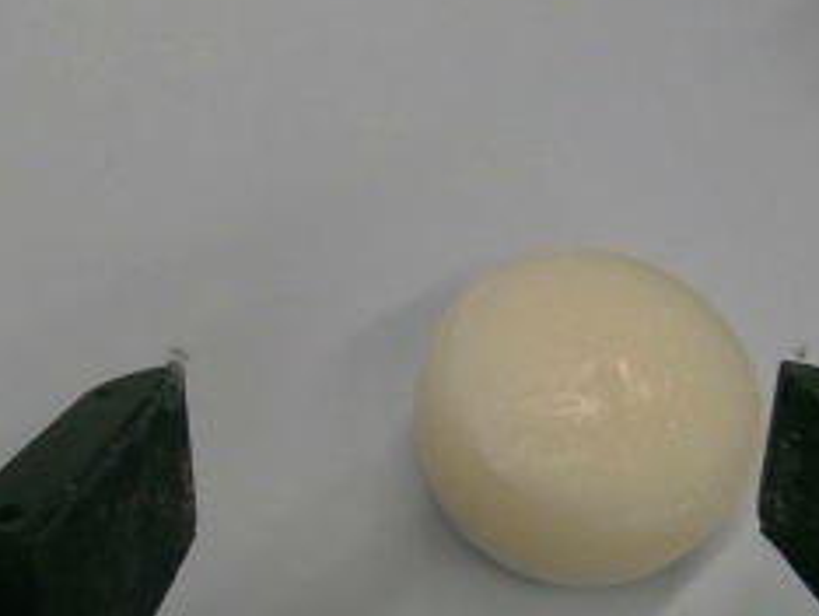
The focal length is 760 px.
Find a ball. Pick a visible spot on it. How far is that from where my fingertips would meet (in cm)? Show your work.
Where the fingertips would meet: pixel (464, 414), depth ≈ 11.4 cm
Ball: pixel (586, 414), depth ≈ 13.9 cm
Ahead = object depth - fingertip depth = 13.9 - 11.4 = 2.5 cm
Right of the fingertips ≈ 2.4 cm
Down from the fingertips ≈ 0.2 cm
Distance = √(ahead² + right² + down²) = √(2.5² + 2.4² + 0.2²) = 3.5 cm
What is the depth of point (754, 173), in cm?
22.7
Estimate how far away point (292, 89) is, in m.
0.23
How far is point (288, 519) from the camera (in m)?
0.16
